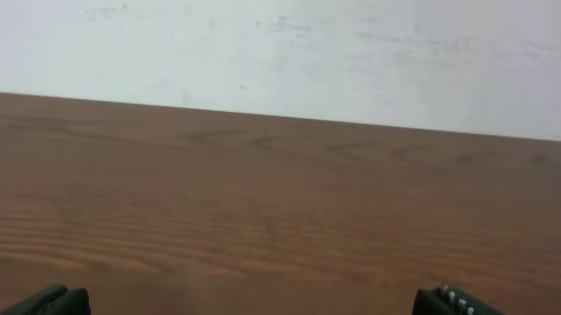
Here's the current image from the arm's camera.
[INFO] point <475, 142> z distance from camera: 25 inches
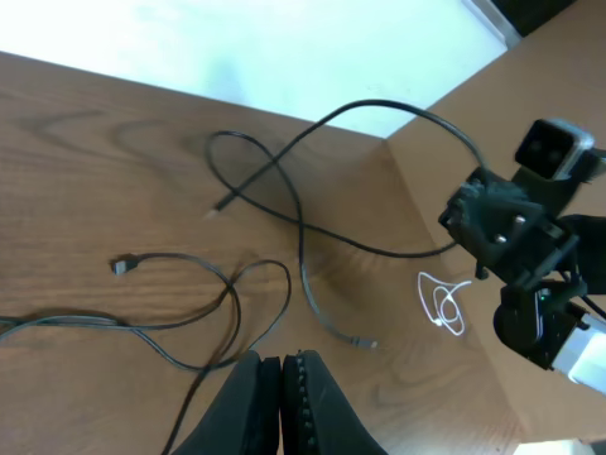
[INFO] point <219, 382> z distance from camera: 19 inches
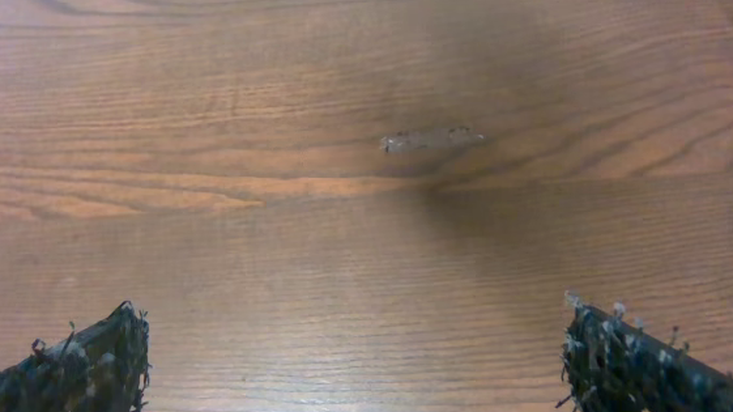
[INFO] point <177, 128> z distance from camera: 14 inches
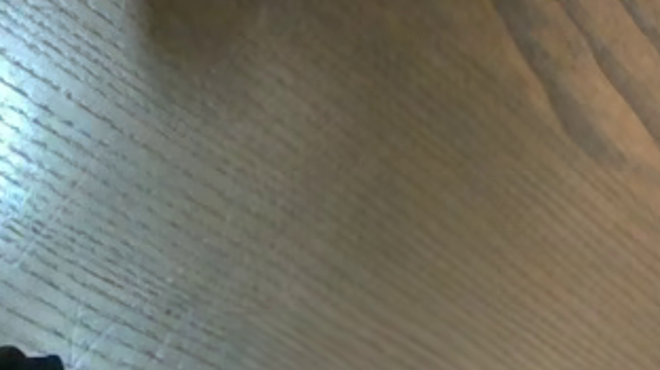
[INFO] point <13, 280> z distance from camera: 7 inches
